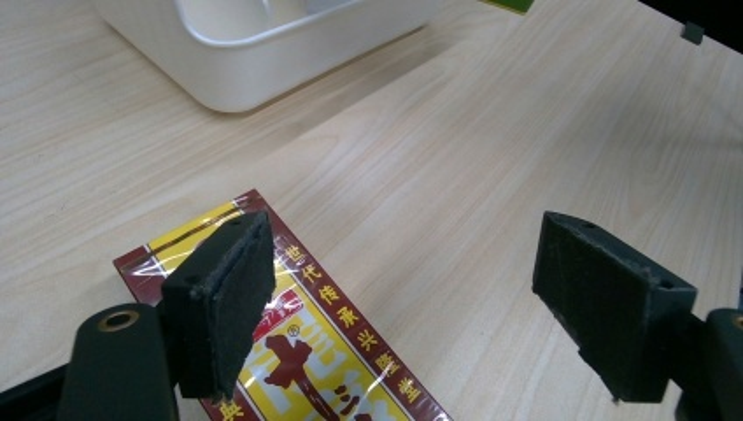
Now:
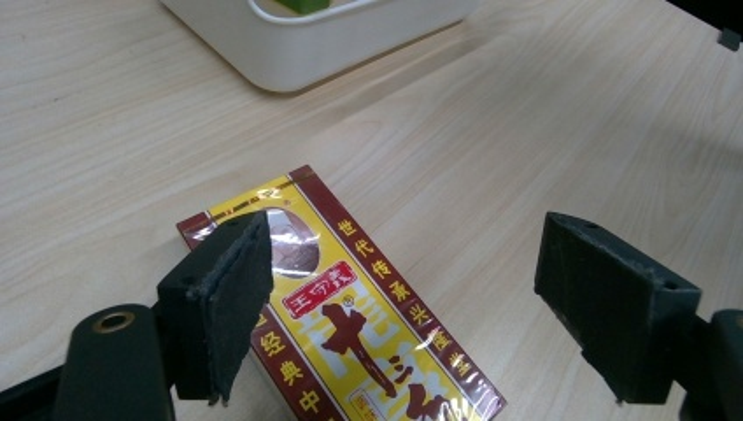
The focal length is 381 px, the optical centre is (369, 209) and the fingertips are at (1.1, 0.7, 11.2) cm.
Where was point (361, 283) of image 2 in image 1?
[308, 311]
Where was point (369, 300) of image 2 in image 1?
[316, 328]
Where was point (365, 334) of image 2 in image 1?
[310, 364]
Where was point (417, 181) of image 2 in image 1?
[375, 196]
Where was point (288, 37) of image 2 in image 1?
[233, 60]
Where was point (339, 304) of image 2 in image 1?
[283, 335]
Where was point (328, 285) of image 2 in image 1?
[273, 315]
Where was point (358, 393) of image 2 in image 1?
out of view
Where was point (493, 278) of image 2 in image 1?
[452, 292]
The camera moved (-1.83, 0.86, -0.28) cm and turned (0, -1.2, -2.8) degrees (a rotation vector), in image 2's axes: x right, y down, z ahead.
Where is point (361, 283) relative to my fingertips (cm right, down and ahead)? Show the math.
In image 1: (308, 311)
Lens distortion: small
Without the rotation = (308, 311) rotated by (0, 1.2, 2.8) degrees = (311, 308)
Shift in x = 311 − 361 = -50 px
Pixels from centre = 311 − 369 = -58 px
Depth = (focal length × move right − pixels from centre × move ahead) / shift = (381 × (-1.83) − (-58) × (-0.28)) / (-50) = (-697.23 − 16.24) / (-50) = -713.47 / (-50) = 14.3 cm
Right of the camera = (x − centre x) × depth / focal length = (361 − 369) × 14.3 / 381 = -0.3 cm
Down from the camera = (y − centre y) × depth / focal length = (283 − 209) × 14.3 / 381 = 2.8 cm
Offset = (right, down, depth) − fingertips = (-0.3, 2.8, 14.3) − (1.1, 0.7, 11.2) = (-1.4, 2.1, 3.1) cm
Between the fingers? no
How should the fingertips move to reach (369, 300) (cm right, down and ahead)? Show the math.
In image 1: (316, 328)
Lens distortion: small
Without the rotation = (316, 328) rotated by (0, 1.2, 2.8) degrees = (318, 325)
Shift in x = 318 − 369 = -51 px
Pixels from centre = 318 − 369 = -51 px
Depth = (focal length × move right − pixels from centre × move ahead) / shift = (381 × (-1.83) − (-51) × (-0.28)) / (-51) = (-697.23 − 14.28) / (-51) = -711.51 / (-51) = 14.0 cm
Right of the camera = (x − centre x) × depth / focal length = (369 − 369) × 14.0 / 381 = 0.0 cm
Down from the camera = (y − centre y) × depth / focal length = (300 − 209) × 14.0 / 381 = 3.3 cm
Offset = (right, down, depth) − fingertips = (0.0, 3.3, 14.0) − (1.1, 0.7, 11.2) = (-1.1, 2.6, 2.8) cm
Between the fingers? no
